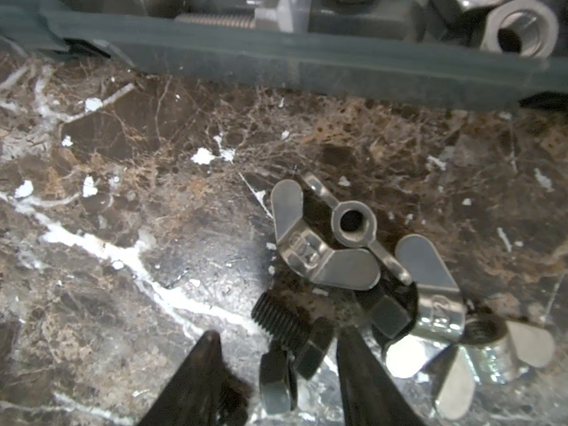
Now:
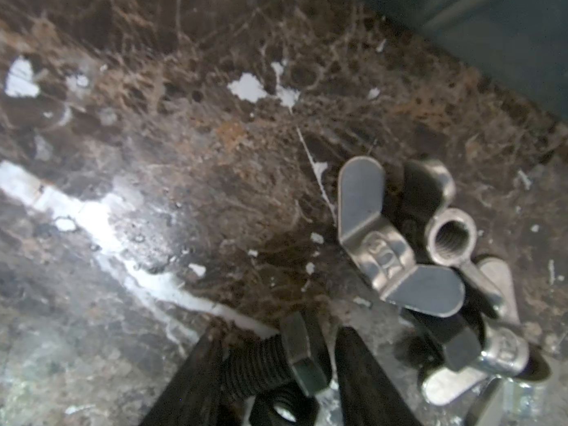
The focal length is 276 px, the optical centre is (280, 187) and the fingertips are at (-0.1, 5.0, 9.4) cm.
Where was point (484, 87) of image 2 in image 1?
[371, 103]
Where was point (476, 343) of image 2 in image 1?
[401, 309]
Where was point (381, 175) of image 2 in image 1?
[299, 190]
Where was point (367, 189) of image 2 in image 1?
[289, 202]
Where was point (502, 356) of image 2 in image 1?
[437, 320]
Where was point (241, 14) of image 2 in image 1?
[190, 115]
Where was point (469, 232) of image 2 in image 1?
[368, 217]
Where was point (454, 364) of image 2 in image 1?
[387, 332]
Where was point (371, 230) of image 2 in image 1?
[293, 231]
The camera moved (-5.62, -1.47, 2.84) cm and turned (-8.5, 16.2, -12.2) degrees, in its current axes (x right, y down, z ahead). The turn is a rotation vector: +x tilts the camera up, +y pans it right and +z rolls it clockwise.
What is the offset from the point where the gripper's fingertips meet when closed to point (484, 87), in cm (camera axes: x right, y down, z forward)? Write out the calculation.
In image 1: (371, 103)
Lens distortion: small
Without the rotation = (371, 103) rotated by (8.5, -16.2, 12.2) degrees = (312, 76)
Parallax in x = 312 - 484 = -172 px
Pixels from centre = 312 - 280 = 32 px
Depth = (focal length * move right - pixels from centre * move ahead) / parallax = (276 * (-5.62) - 32 * 2.84) / (-172) = (-1551.12 - 90.88) / (-172) = -1642 / (-172) = 9.5 cm
Right of the camera: about 7.1 cm
Down from the camera: about -3.2 cm
Offset = (right, down, depth) - fingertips = (7.1, -3.2, 9.5) - (-0.1, 5.0, 9.4) = (7.2, -8.2, 0.1) cm
Is that point where the fingertips would close? no
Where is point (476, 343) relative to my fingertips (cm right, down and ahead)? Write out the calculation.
In image 1: (401, 309)
Lens distortion: small
Without the rotation = (401, 309) rotated by (8.5, -16.2, 12.2) degrees = (292, 269)
Parallax in x = 292 - 476 = -184 px
Pixels from centre = 292 - 280 = 12 px
Depth = (focal length * move right - pixels from centre * move ahead) / parallax = (276 * (-5.62) - 12 * 2.84) / (-184) = (-1551.12 - 34.08) / (-184) = -1585.2 / (-184) = 8.6 cm
Right of the camera: about 6.1 cm
Down from the camera: about 4.6 cm
Offset = (right, down, depth) - fingertips = (6.1, 4.6, 8.6) - (-0.1, 5.0, 9.4) = (6.2, -0.4, -0.8) cm
Is that point where the fingertips would close? no
